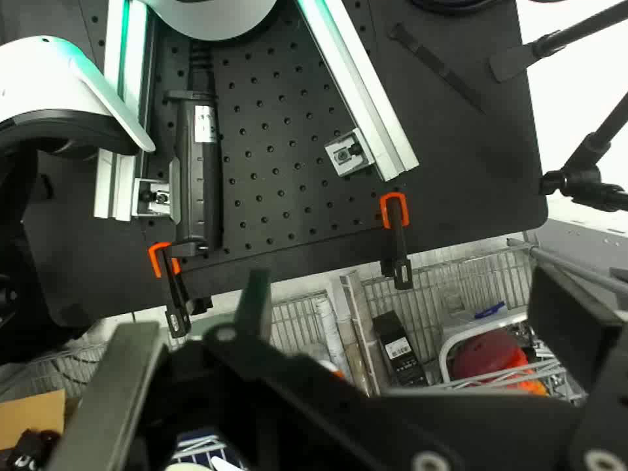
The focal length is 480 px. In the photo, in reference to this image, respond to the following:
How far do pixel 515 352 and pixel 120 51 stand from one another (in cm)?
92.6

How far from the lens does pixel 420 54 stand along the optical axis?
0.527 m

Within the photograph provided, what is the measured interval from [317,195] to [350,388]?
0.458 meters

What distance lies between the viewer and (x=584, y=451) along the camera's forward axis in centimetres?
7.1

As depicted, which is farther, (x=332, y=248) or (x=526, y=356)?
(x=526, y=356)

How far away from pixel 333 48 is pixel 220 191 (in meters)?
0.196

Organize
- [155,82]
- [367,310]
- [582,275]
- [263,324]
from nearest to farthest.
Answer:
[263,324], [155,82], [582,275], [367,310]

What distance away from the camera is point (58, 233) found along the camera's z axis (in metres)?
0.574

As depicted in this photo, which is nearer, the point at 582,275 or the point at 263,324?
the point at 263,324

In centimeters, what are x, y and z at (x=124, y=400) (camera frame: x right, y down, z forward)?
(-3.6, 3.1, 9.1)

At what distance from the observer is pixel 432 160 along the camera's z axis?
1.777 ft

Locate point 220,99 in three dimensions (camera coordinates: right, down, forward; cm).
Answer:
(-10.3, -15.0, 53.0)

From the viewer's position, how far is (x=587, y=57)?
63.3 cm

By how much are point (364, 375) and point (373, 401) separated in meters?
1.183

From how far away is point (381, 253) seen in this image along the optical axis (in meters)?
0.557

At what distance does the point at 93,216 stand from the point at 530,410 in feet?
1.857

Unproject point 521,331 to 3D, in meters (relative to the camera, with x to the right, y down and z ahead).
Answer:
(0.459, 0.213, 1.058)

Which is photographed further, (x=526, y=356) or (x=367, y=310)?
(x=367, y=310)

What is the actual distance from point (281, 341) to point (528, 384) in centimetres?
60.3

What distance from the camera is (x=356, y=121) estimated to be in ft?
1.606

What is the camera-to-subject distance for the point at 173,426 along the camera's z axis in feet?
0.371

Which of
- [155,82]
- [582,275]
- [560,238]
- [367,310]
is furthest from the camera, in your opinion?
[367,310]

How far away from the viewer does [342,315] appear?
1206mm
